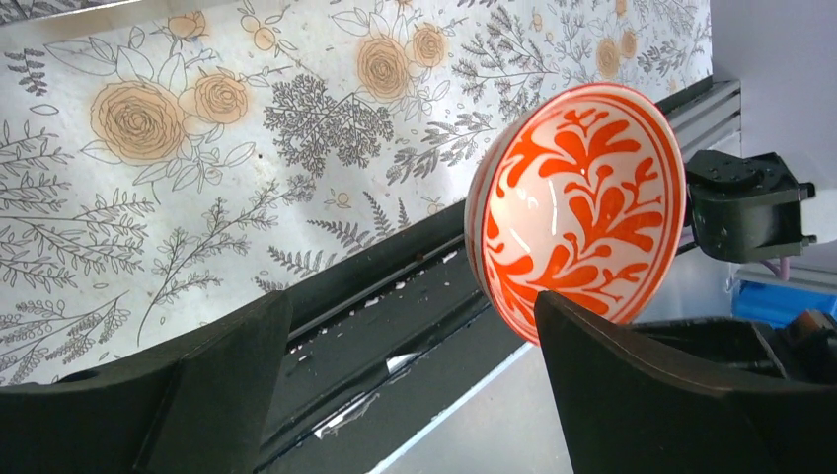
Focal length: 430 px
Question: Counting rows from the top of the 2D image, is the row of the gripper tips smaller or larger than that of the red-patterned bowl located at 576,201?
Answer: Larger.

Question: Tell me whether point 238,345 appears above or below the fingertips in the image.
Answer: Below.

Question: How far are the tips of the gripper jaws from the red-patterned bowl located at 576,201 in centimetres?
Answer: 11.2 centimeters.

